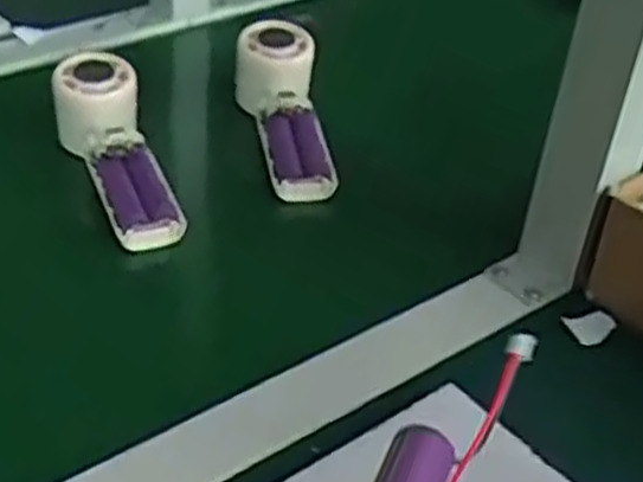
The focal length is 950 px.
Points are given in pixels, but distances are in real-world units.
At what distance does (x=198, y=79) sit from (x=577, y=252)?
43.2 centimetres

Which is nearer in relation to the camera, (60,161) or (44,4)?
(60,161)

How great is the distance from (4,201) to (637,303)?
445 mm

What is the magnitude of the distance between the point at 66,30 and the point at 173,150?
0.558 feet

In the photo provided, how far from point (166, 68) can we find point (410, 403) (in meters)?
0.48

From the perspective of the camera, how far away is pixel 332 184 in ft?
2.07

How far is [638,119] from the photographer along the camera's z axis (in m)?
0.59

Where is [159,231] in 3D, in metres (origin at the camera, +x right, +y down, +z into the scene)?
(-0.099, -0.006, 0.574)

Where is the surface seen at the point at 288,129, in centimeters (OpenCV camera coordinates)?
(-2.3, -7.7, 65.6)

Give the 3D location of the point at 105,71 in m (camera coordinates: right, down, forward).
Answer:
(-0.147, -0.116, 0.640)

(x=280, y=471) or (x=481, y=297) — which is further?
(x=481, y=297)

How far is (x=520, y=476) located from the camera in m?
0.45

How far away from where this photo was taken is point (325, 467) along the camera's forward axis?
0.43 m

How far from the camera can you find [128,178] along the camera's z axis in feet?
1.97

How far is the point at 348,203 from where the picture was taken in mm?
831

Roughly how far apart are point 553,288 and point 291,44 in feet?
0.88

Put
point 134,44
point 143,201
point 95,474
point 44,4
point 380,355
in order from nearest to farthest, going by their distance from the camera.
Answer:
1. point 95,474
2. point 380,355
3. point 143,201
4. point 134,44
5. point 44,4

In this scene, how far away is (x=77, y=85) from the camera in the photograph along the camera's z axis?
624 millimetres

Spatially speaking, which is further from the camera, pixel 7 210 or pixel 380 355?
pixel 7 210

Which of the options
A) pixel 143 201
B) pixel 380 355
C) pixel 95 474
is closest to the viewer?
pixel 95 474

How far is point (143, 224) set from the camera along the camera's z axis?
1.863 feet

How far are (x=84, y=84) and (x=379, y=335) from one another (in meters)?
0.27

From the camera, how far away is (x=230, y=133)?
0.73 meters
